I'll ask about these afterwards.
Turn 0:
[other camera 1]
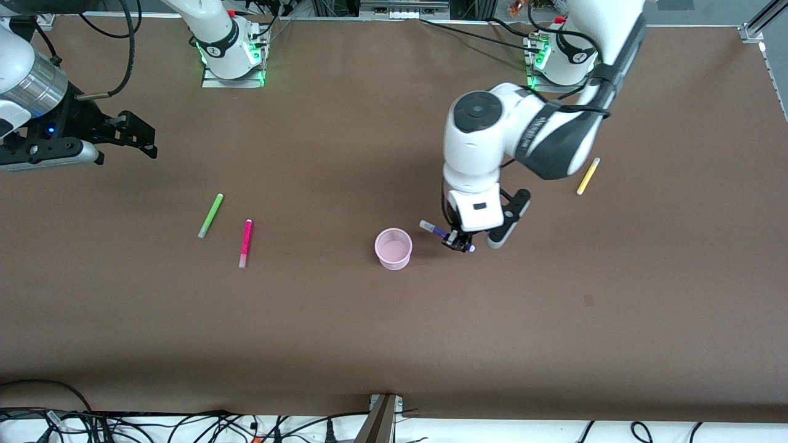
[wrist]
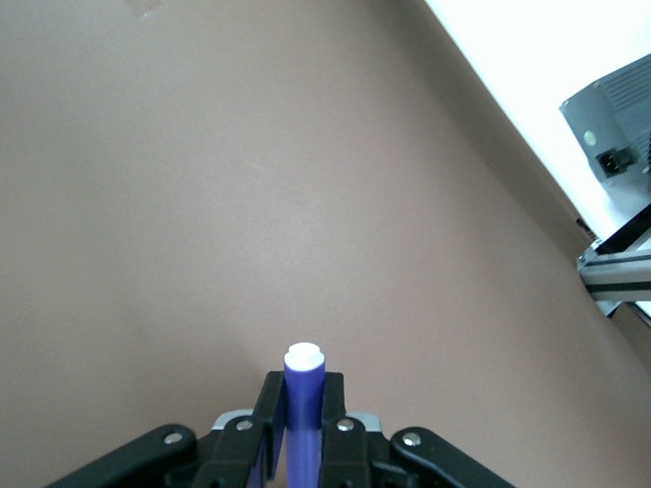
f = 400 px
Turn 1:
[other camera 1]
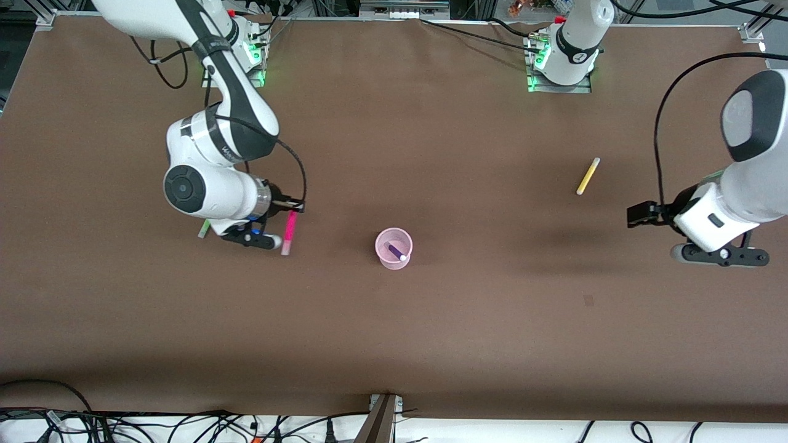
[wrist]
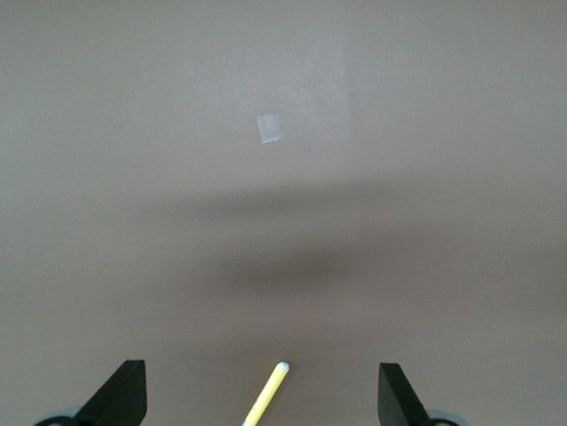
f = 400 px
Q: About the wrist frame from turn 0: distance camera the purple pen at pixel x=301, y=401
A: About 14.7 cm.
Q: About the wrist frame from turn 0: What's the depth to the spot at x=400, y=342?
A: Roughly 39.5 cm.
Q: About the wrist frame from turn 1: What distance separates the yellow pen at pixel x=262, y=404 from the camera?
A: That's 51.1 cm.
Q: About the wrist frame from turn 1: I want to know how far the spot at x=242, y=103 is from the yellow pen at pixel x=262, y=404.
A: roughly 37.9 cm
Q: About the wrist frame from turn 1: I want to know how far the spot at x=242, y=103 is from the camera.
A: I'd estimate 44.5 cm.
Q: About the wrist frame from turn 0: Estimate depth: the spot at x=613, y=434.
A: Estimated at 41.4 cm.
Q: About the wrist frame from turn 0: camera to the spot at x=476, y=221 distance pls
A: Maybe 42.6 cm.
